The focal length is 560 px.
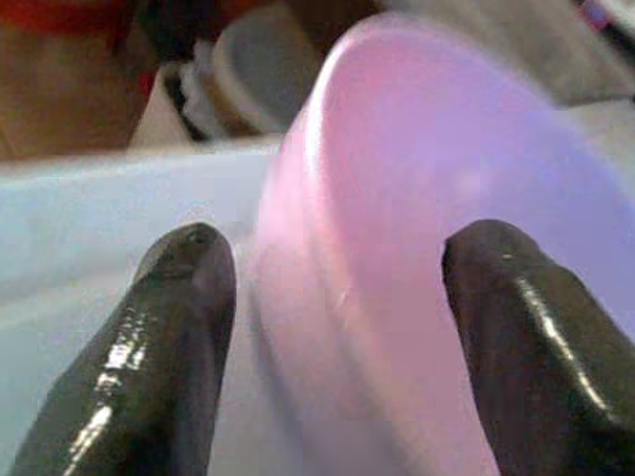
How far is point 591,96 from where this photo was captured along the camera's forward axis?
461mm

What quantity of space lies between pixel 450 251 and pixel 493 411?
0.104 feet

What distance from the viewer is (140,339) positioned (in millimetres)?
65

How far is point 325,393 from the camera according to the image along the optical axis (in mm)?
89

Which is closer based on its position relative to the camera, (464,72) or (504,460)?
(504,460)

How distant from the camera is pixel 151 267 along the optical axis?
83mm

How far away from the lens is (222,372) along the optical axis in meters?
0.09

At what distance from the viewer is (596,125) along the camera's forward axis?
44.7 cm

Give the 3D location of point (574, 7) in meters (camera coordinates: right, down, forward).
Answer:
(0.270, -0.242, 0.584)

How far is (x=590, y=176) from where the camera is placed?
0.19 meters

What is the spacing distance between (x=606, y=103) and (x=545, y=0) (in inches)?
4.51

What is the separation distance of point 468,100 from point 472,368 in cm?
11.1

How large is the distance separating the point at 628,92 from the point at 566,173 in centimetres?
43.9

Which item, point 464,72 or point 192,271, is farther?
point 464,72

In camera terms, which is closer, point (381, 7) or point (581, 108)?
point (381, 7)

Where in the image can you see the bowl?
[483,139]

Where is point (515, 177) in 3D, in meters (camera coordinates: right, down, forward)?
(0.065, -0.020, 0.185)

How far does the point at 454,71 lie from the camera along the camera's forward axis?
6.63 inches
